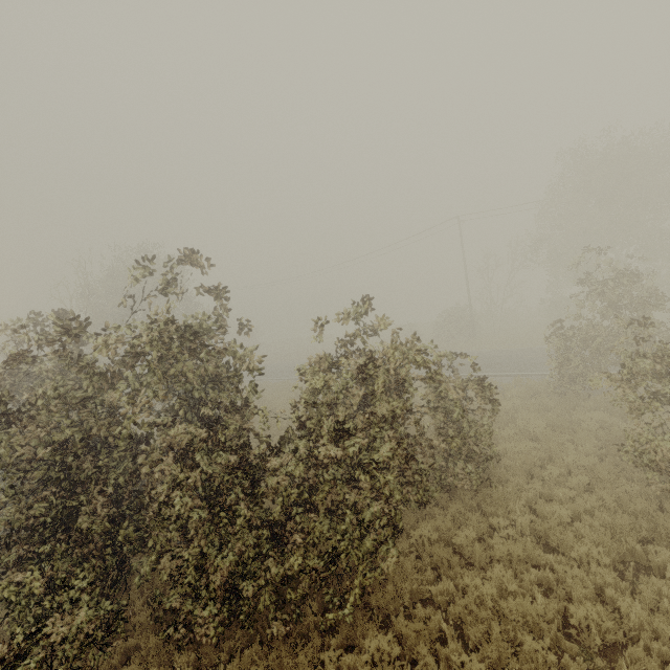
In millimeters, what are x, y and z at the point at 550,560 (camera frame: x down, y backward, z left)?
(4609, -6844, -4395)

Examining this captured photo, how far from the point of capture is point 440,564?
22.9 ft

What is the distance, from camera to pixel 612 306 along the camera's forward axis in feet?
48.2

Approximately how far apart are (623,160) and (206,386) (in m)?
30.8

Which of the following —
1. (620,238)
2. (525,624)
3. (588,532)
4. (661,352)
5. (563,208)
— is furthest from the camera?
(563,208)

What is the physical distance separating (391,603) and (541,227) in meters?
32.9

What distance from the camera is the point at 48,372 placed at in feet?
28.9

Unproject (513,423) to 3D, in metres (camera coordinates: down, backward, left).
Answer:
(3.47, -13.16, -7.01)

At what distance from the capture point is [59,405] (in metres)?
6.83

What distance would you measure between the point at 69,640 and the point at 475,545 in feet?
23.3

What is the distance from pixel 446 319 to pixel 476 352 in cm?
711

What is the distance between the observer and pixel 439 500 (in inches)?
367

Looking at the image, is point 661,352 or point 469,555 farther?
point 661,352

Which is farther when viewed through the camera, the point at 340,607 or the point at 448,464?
the point at 448,464

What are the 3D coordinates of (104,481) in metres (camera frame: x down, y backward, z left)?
(2.95, -6.76, 4.66)

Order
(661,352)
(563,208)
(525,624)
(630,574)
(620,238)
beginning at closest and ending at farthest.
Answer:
1. (525,624)
2. (630,574)
3. (661,352)
4. (620,238)
5. (563,208)

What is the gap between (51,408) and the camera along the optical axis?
636cm

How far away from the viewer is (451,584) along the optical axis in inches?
254

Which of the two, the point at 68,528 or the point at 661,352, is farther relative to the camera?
the point at 661,352

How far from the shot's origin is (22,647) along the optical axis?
12.7ft

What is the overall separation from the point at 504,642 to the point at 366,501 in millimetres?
2857

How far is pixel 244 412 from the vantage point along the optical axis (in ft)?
27.1

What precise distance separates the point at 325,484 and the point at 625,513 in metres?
7.02
